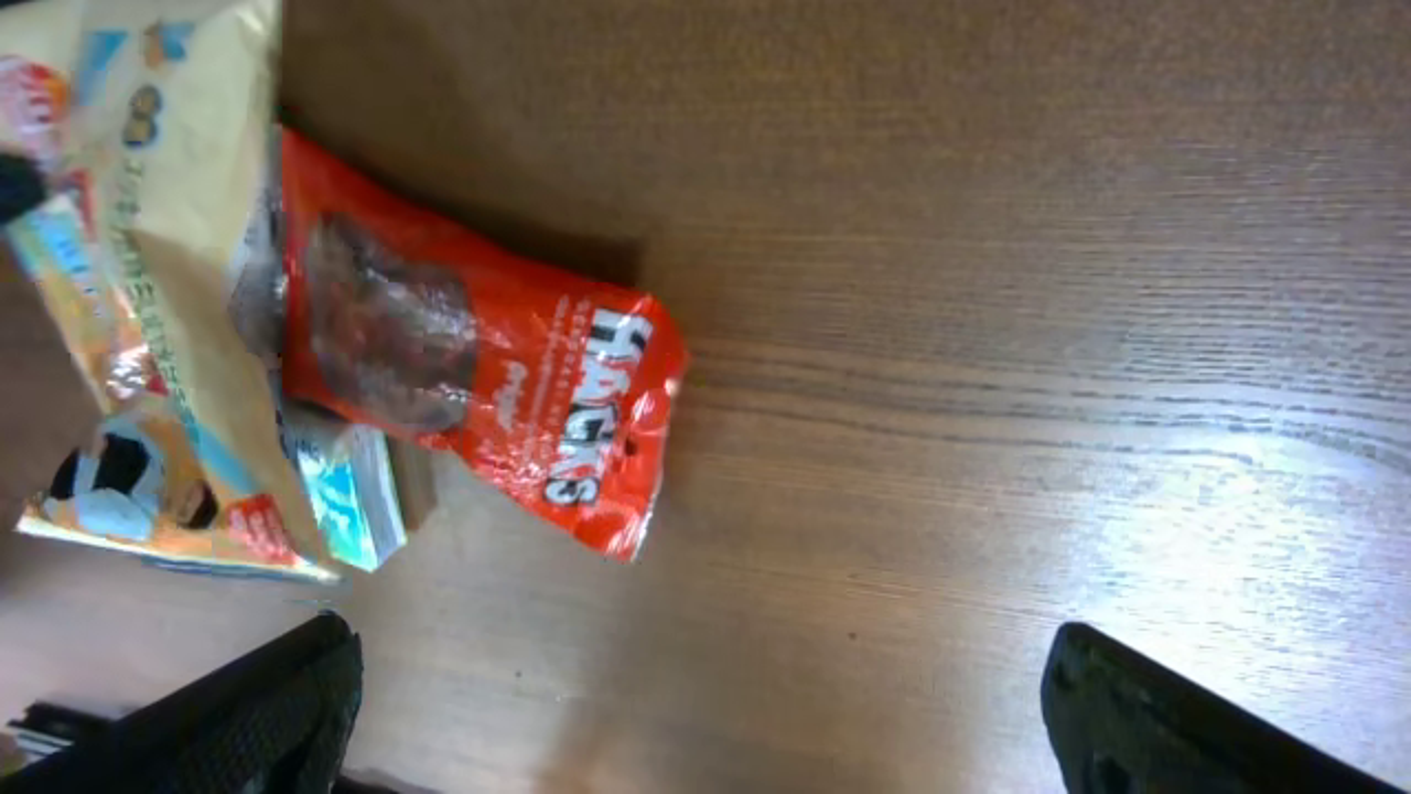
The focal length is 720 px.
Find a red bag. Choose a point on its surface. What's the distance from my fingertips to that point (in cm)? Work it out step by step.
Where the fingertips would meet: at (697, 657), depth ≈ 9.5 cm
Red bag: at (512, 362), depth ≈ 23.8 cm
Forward = object depth - fingertip depth = 23.8 - 9.5 = 14.3 cm
Right of the fingertips ≈ -6.2 cm
Down from the fingertips ≈ -4.5 cm
Distance = √(forward² + right² + down²) = √(14.3² + (-6.2)² + (-4.5)²) = 16.2 cm
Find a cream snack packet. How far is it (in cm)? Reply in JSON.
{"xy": [179, 488], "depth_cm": 24.2}
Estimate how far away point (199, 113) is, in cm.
22.7
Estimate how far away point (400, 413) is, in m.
0.253
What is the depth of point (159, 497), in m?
0.242
